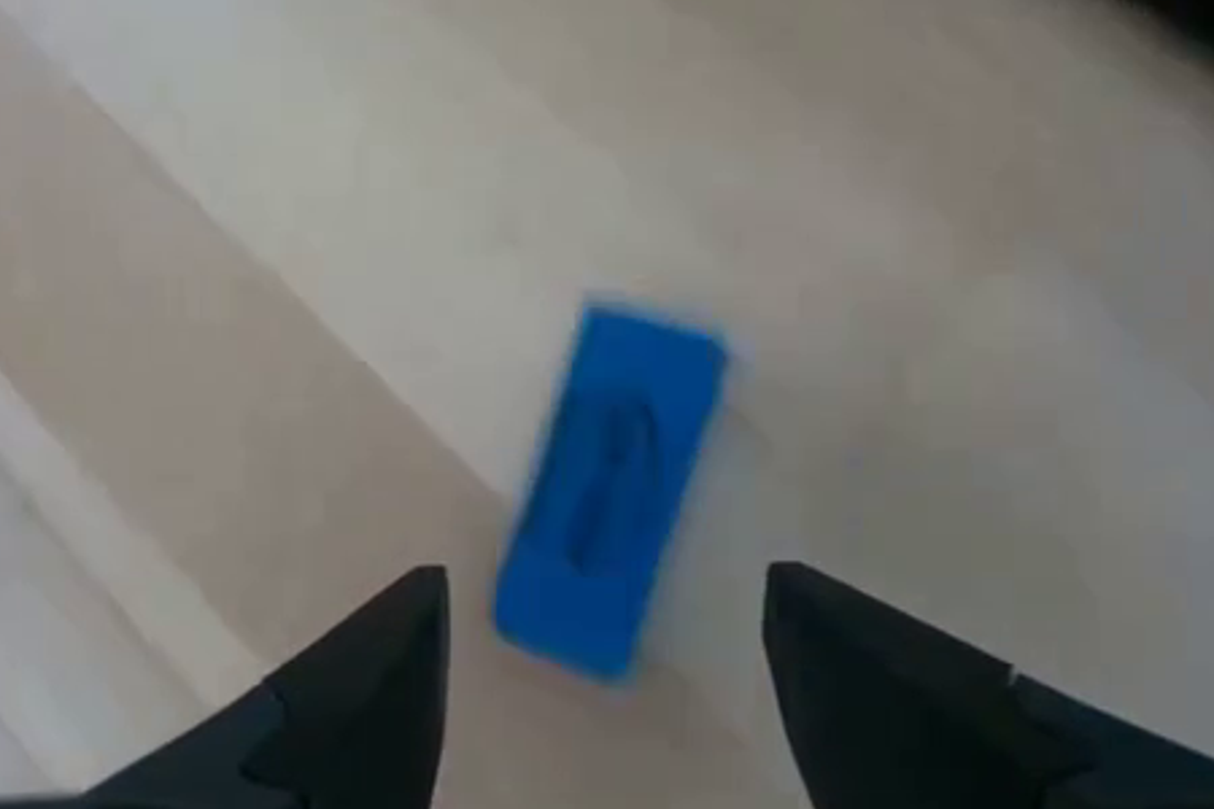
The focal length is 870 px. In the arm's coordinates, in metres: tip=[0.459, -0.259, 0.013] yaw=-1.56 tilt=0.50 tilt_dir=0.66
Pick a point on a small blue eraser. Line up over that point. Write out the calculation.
Small blue eraser: at (638, 395)
Spot straight below the gripper: (630, 601)
Offset right in the picture ≈ 0.001 m
Offset up in the picture ≈ 0.028 m
Picture right, in the arm's axes = (cos(yaw), sin(yaw)) = (cos(-1.56), sin(-1.56)) = (0.011, -1.000)
Picture up, in the arm's axes = (-sin(yaw), cos(yaw)) = (1.000, 0.011)
Move = offset right × picture right + offset up × picture up = 0.001 × (0.011, -1.000) + 0.028 × (1.000, 0.011) = (0.028, -0.001) m
New position = tip + move = (0.459, -0.259) + (0.028, -0.001) = (0.487, -0.260) m
Length of the move = √(0.028² + (-0.001)²) = 0.028 m
Lined up already (within 0.02 m)? 0.028 ≥ 0.02, so no
